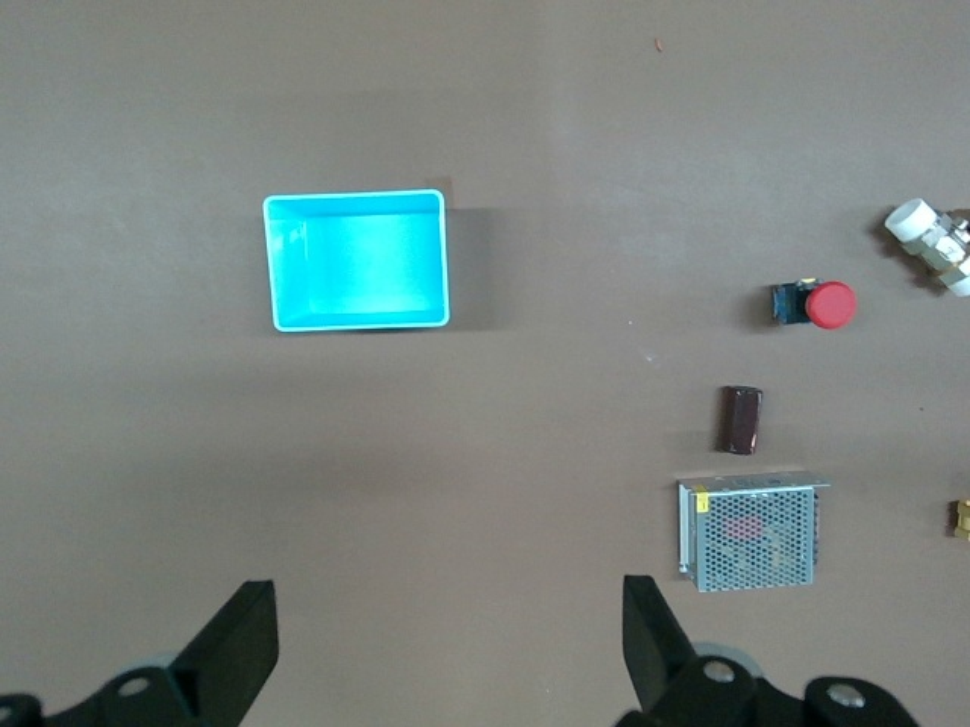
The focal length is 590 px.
Query: If you ran np.flipud on the photo, which side would the white fitting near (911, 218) appear on, right or left? Answer in JSON.
Result: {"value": "right"}
Query: Which half of the frame is the better place to drop a tool that must not touch the white fitting, right or left? Answer in JSON.
Result: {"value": "left"}
